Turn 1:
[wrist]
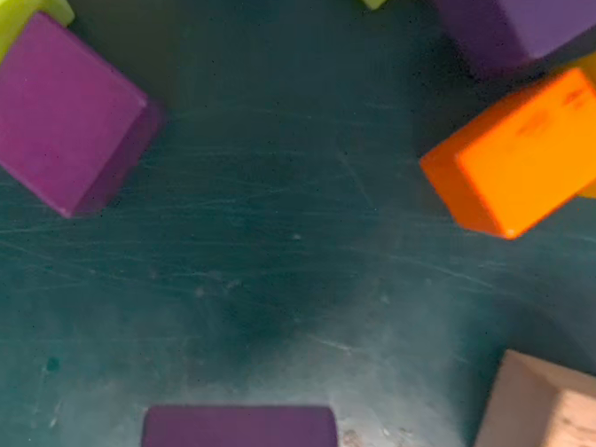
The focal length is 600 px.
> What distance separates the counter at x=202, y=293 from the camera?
15.1 cm
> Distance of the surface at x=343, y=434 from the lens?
15.5 cm
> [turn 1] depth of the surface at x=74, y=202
12.0 cm
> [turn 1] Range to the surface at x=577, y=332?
15.9 cm
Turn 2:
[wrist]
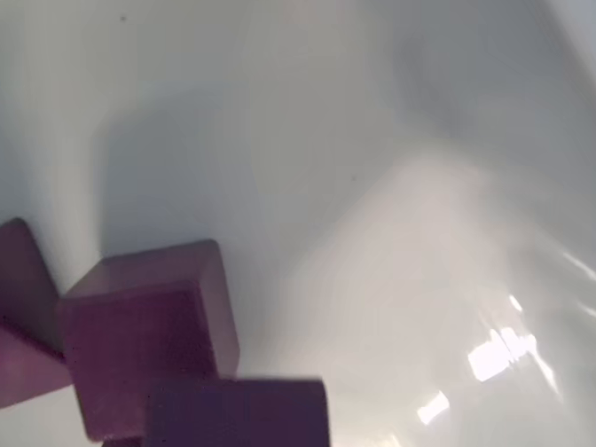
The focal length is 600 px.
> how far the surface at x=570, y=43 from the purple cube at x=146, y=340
7.9 cm
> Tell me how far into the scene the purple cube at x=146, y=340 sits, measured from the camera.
10.8 cm
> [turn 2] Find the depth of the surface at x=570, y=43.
7.0 cm
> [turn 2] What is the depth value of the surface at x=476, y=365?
14.5 cm
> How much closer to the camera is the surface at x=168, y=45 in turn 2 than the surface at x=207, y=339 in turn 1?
2.4 cm
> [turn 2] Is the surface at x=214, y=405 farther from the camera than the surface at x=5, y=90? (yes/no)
No
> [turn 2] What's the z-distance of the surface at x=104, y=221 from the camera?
13.5 cm
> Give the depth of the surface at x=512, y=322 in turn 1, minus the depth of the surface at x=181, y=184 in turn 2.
2.3 cm
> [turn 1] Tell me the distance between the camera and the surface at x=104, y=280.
14.9 cm
